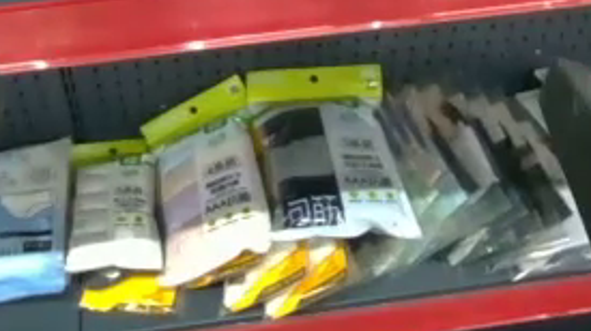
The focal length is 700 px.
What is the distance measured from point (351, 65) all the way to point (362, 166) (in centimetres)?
16.9

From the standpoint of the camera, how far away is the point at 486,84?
36.11 inches

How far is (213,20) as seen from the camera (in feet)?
1.366

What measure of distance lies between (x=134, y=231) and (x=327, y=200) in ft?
0.669

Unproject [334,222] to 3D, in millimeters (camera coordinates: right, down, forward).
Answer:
(33, 54, 682)

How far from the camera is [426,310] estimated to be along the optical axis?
73.2 cm

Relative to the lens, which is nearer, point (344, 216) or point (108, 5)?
point (108, 5)

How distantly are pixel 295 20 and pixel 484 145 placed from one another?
45.1 cm

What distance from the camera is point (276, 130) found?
2.530 feet

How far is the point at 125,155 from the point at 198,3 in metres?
0.433

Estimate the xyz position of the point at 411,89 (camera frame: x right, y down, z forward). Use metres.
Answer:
(0.135, -0.092, 0.869)

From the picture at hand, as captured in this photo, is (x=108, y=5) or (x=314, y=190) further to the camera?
(x=314, y=190)

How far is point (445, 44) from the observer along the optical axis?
87.0cm

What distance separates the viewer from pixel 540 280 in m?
0.742

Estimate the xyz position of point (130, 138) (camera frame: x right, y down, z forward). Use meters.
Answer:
(-0.203, -0.031, 0.843)

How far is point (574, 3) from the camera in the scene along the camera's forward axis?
459 mm

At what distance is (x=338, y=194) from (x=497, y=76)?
0.333m

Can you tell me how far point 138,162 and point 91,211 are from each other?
0.280ft

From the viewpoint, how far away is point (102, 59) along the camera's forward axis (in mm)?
413

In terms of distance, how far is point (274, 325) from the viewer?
0.715m

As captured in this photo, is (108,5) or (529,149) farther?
(529,149)
